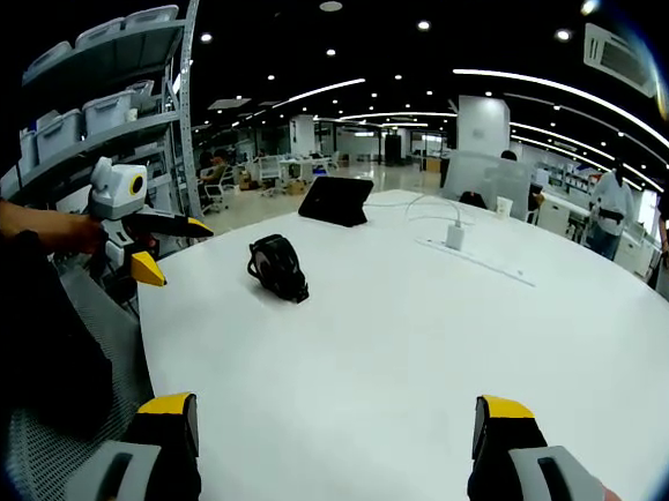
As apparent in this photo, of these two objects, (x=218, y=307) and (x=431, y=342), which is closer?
(x=431, y=342)

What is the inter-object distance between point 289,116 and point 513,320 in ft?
20.711

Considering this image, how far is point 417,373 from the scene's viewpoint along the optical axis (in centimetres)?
22.3

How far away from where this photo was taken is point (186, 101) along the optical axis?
30.04 inches

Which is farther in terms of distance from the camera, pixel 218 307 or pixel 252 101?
pixel 252 101

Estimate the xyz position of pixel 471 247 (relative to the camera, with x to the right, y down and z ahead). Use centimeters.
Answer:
(33.0, -1.4, 52.4)

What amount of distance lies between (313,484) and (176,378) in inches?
7.82

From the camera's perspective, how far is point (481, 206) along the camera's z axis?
101.0cm

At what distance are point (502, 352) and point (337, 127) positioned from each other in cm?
593.6

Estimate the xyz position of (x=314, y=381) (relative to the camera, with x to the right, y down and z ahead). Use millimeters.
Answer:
(-20, 132, 222)

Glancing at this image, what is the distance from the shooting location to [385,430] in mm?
166

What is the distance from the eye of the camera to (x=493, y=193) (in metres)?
0.985

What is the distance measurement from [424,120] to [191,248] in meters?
6.036

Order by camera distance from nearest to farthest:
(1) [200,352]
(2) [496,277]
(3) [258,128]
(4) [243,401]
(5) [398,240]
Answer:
1. (4) [243,401]
2. (1) [200,352]
3. (2) [496,277]
4. (5) [398,240]
5. (3) [258,128]

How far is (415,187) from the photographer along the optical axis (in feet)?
13.771

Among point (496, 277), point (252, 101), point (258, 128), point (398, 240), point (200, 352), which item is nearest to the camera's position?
point (200, 352)

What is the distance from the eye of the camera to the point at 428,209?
83.6 centimetres

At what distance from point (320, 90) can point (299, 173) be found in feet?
6.700

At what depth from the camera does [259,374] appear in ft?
0.753

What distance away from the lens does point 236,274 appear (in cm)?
44.5

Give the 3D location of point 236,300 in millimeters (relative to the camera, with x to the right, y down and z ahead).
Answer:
(-157, 78, 363)

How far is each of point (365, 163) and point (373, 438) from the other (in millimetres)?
5546

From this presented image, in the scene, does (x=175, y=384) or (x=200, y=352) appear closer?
(x=175, y=384)
